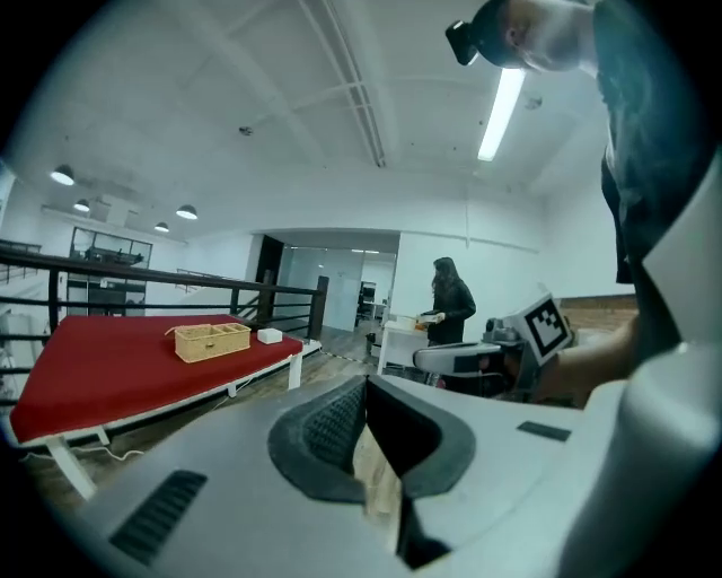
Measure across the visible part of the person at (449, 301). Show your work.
Actual size: about 42.4 cm
Endpoints: (434, 301), (473, 301)
Size in pixels = 473 - 434 = 39 px
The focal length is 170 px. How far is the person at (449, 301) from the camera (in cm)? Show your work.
Distance from the camera = focal length * actual size / size in pixels = 170 * 42.4 / 39 = 184.8 cm
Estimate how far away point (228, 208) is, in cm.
380.5
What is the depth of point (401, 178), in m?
2.65
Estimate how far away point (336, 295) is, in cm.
501.1
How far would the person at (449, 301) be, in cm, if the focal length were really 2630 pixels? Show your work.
Distance from the camera = focal length * actual size / size in pixels = 2630 * 42.4 / 39 = 2859.3 cm
